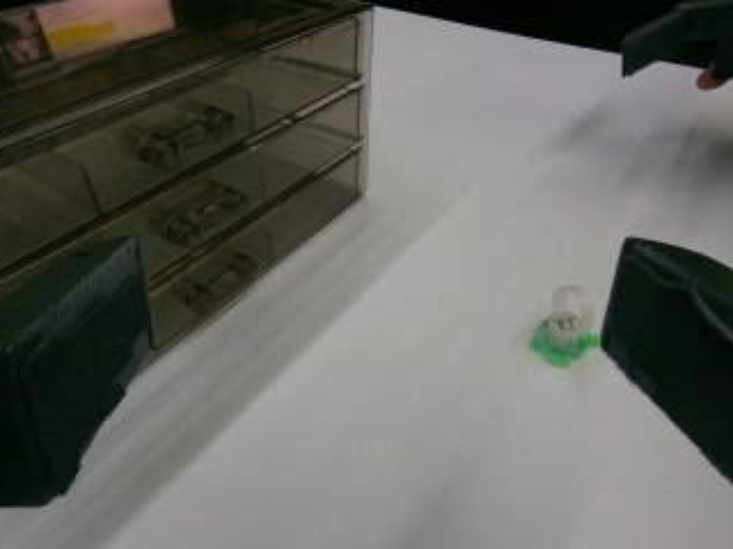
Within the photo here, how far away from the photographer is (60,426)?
65 millimetres

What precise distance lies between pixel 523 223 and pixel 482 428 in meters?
0.14

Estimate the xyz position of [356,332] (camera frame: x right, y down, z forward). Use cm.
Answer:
(-0.5, 2.6, 21.8)

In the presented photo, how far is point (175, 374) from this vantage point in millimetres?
197

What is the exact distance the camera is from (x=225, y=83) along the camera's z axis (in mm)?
177

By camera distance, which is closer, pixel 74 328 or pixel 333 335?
pixel 74 328

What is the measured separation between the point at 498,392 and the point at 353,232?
0.384ft

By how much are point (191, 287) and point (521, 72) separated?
38.0cm

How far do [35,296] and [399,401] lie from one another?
0.482 ft

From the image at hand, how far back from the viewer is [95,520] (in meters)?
0.15

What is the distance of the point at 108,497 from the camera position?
16.0 centimetres

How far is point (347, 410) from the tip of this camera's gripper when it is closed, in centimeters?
9.3

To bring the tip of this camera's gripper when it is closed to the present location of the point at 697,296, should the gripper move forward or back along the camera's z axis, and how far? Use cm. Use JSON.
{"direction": "back", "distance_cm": 3.9}

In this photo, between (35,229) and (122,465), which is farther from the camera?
(122,465)

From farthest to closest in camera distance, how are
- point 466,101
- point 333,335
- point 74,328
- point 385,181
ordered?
1. point 466,101
2. point 385,181
3. point 333,335
4. point 74,328

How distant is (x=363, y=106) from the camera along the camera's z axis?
10.16 inches

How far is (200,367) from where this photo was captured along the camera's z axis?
0.20 m

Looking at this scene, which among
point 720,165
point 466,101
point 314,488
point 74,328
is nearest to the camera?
point 74,328

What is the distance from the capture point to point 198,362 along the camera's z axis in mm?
202

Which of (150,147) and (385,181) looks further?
(385,181)

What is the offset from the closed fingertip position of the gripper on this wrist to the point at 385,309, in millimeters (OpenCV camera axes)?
(4, 14, 117)

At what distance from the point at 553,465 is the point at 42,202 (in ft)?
0.61

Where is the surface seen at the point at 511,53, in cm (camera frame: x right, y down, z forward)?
(14.1, -21.5, 48.9)

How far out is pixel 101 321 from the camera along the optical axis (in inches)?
2.98

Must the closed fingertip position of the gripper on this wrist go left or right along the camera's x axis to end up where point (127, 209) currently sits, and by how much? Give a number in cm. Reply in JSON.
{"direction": "left", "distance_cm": 8.4}

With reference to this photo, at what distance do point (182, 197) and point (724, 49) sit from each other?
32.1cm

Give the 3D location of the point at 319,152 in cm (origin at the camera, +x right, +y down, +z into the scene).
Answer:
(-2.3, -6.0, 24.2)
